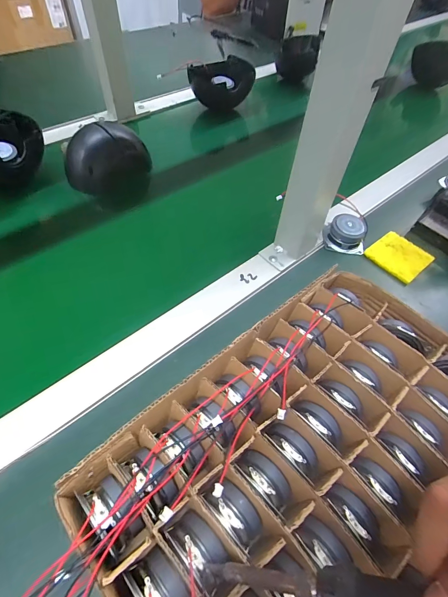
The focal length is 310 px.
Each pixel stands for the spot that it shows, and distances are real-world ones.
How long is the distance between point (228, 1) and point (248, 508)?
4.483 ft

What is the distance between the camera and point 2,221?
19.05 inches

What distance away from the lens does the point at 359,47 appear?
0.222 m

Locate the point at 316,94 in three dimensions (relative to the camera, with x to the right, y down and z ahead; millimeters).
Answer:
(78, -173, 261)

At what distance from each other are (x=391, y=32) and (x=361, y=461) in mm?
315

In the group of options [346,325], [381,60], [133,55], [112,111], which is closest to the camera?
[381,60]

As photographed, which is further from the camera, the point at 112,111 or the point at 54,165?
the point at 112,111

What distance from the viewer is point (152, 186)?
49.5 centimetres

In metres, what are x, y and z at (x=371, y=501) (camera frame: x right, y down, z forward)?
(0.098, 0.135, 0.206)

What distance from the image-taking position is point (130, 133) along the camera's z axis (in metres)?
0.476

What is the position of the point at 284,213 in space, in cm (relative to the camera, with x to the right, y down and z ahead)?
(7.1, -10.0, 36.3)

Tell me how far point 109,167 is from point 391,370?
43.3 centimetres

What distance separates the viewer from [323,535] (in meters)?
0.201

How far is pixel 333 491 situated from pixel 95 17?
2.184 feet

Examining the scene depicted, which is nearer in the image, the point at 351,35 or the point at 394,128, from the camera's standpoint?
the point at 351,35

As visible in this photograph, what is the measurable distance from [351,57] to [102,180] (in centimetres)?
34.9

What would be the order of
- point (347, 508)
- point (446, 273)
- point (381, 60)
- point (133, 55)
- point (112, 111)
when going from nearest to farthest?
point (347, 508) → point (381, 60) → point (446, 273) → point (112, 111) → point (133, 55)

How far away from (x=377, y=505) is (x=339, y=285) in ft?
0.649

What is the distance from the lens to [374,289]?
0.310m

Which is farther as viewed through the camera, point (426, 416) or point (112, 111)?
point (112, 111)

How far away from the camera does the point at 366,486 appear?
208mm

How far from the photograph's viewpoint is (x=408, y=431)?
23.2cm

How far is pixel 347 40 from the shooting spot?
0.224 metres
